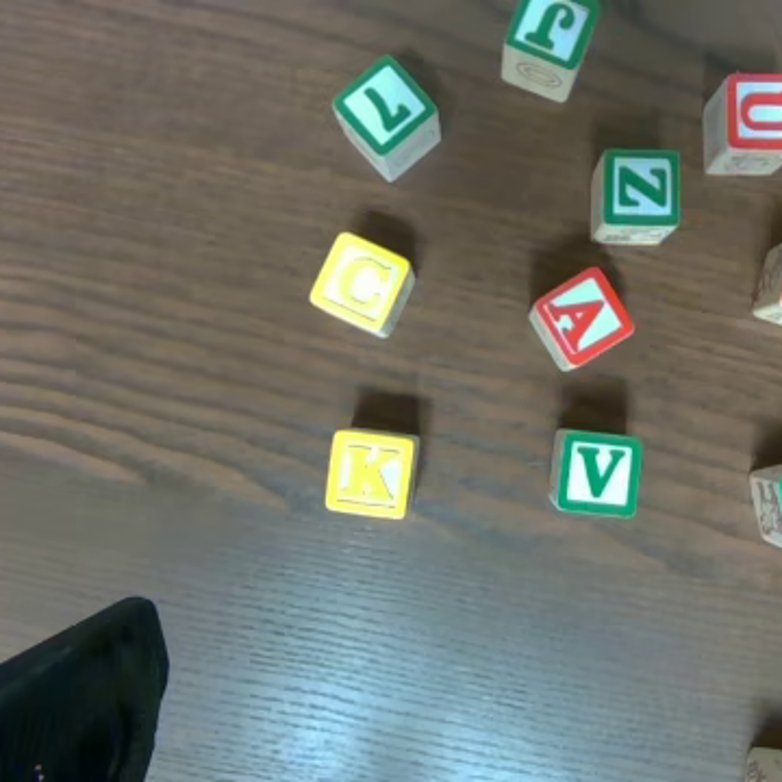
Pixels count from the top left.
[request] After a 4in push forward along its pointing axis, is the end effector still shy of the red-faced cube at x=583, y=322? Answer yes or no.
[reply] yes
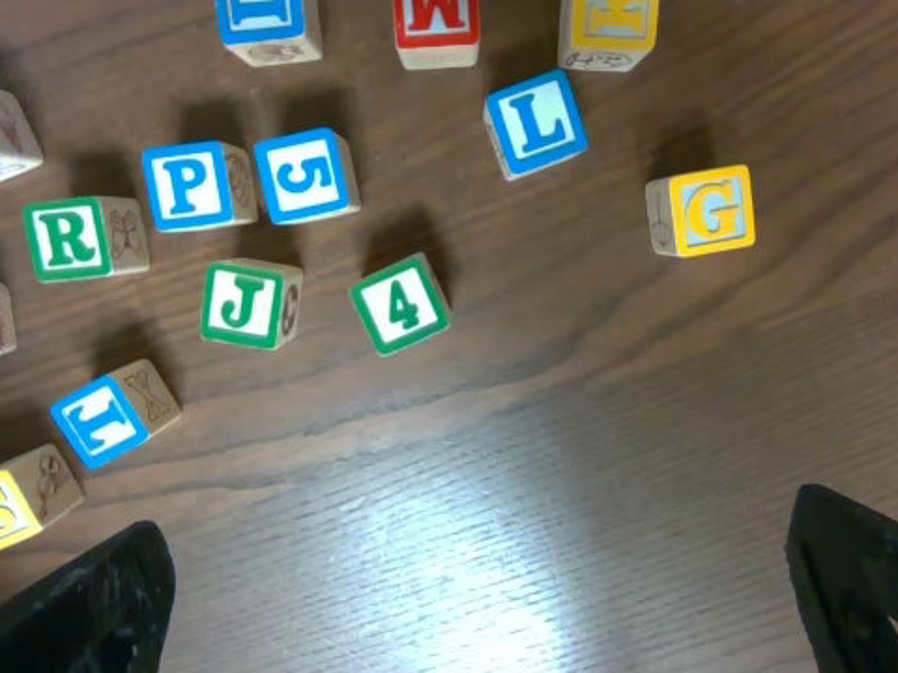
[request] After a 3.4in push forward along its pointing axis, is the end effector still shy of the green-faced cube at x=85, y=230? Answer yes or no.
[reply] yes
